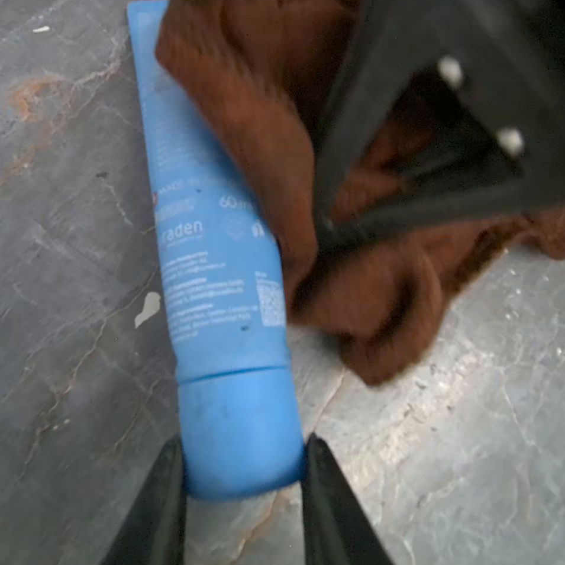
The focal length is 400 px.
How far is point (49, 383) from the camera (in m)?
0.122
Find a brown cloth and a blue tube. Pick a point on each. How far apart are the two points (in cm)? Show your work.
Brown cloth: at (255, 32), depth ≈ 11.4 cm
Blue tube: at (220, 261), depth ≈ 9.5 cm
Offset in the image plane ≈ 6.1 cm
Depth offset = 11.4 - 9.5 = 1.9 cm
Total distance = sqrt(offset in the image plane^2 + depth offset^2) = sqrt(6.1^2 + 1.9^2) = 6.4 cm
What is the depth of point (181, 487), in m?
0.080
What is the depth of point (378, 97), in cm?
9.1
